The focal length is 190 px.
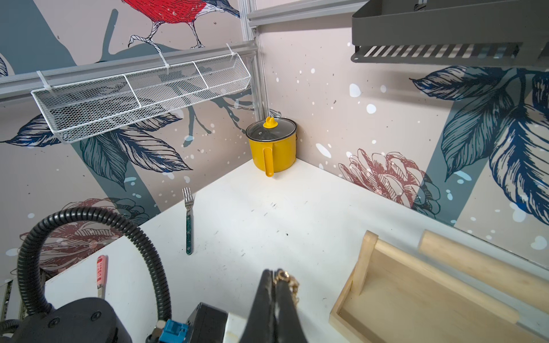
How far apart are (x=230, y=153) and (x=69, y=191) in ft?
1.463

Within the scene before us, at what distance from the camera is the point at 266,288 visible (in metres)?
0.080

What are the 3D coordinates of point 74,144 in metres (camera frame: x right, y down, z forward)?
(-0.454, -0.054, 0.439)

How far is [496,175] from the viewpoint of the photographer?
1.220ft

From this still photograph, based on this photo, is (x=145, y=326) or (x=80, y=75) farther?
(x=80, y=75)

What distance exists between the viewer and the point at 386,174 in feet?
1.731

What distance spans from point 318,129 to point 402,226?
13.48 inches

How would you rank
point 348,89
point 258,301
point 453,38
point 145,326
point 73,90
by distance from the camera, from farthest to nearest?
point 348,89
point 73,90
point 145,326
point 453,38
point 258,301

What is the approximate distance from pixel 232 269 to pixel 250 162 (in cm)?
38.9

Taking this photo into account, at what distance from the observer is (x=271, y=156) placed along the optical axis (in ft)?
1.869

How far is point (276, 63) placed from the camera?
0.639 m

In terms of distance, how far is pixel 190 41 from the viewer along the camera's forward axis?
53.0 centimetres

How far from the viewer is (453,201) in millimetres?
439

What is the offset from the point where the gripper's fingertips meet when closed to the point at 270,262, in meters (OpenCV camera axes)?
(-0.006, 0.135, 0.315)

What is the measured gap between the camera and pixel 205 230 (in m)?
0.496

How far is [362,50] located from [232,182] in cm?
48.3

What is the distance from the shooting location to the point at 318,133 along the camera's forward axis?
2.089 feet

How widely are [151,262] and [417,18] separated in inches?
14.98

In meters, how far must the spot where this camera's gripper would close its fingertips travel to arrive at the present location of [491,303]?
0.258

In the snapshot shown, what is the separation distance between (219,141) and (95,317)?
1.911 feet

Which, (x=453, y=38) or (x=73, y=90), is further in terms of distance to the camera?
(x=73, y=90)

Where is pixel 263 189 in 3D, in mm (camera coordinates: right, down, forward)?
(-29, 56, 598)

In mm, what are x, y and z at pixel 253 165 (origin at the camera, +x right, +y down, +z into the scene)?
(-72, -14, 707)

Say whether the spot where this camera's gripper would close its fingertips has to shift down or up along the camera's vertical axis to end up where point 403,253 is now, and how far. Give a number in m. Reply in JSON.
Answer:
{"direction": "down", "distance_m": 0.049}

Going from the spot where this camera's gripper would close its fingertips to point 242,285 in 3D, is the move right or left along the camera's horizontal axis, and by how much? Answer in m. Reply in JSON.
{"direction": "left", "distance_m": 0.062}

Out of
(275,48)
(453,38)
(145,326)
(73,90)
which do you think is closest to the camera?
(453,38)
